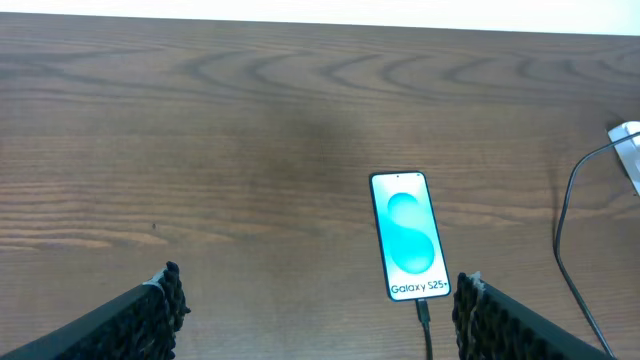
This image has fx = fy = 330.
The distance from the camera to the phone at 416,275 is 379 mm.
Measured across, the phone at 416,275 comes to 75 mm.
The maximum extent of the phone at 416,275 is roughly 155 mm.
